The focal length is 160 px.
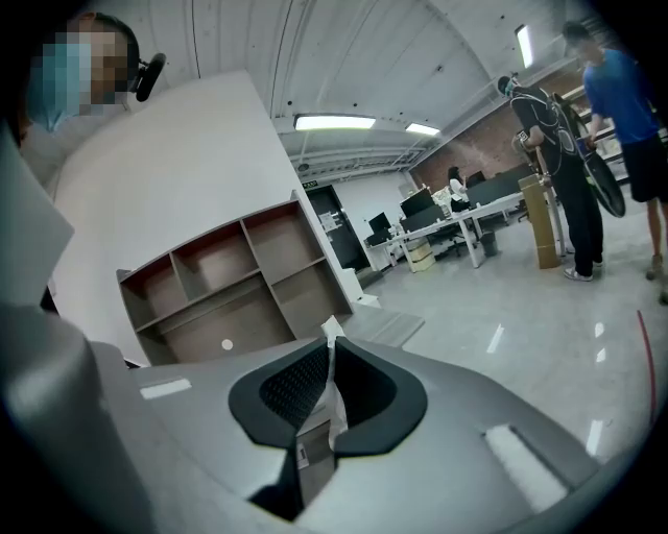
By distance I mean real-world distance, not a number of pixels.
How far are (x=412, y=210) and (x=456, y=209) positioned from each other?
75.3 cm

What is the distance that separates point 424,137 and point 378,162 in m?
1.492

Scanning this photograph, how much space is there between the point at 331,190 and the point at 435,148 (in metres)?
3.444

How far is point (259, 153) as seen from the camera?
734mm

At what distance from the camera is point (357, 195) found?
4145 mm

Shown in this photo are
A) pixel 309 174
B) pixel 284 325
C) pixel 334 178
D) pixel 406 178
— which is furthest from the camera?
pixel 406 178

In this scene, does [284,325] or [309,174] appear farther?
[309,174]

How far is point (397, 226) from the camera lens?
9.964 feet

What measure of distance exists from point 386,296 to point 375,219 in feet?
5.904

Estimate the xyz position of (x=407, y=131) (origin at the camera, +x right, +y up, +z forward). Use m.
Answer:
(1.652, 2.945, 2.753)

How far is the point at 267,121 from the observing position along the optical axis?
2.552 ft

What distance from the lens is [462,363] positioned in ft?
2.457

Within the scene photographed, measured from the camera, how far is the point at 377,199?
14.167ft

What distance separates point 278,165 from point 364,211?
3.664m

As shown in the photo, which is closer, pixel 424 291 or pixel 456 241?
pixel 424 291

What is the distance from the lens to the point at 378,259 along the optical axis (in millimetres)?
4049

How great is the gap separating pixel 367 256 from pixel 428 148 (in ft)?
12.852

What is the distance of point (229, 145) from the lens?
2.208ft

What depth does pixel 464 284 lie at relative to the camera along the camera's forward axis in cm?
157.8

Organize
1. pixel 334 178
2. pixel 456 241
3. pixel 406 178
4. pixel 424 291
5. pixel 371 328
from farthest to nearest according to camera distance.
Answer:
pixel 406 178 → pixel 334 178 → pixel 456 241 → pixel 424 291 → pixel 371 328

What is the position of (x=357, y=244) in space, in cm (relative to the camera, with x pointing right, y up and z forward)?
(60.1, 45.5, 406.2)

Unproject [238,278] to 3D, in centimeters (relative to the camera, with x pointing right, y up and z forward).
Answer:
(-35.0, -6.3, 51.8)
